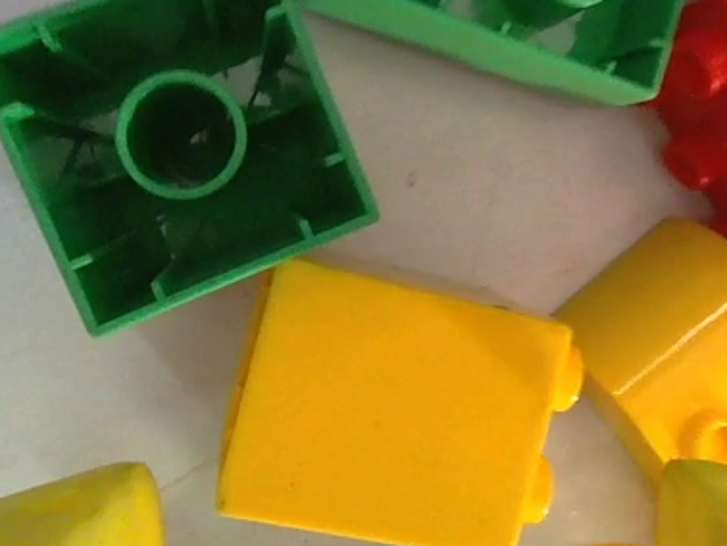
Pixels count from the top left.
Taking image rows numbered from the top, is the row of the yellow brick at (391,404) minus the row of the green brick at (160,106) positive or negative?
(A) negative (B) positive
B
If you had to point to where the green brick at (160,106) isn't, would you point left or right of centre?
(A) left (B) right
B
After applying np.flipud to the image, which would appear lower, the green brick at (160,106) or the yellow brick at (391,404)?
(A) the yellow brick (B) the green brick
B
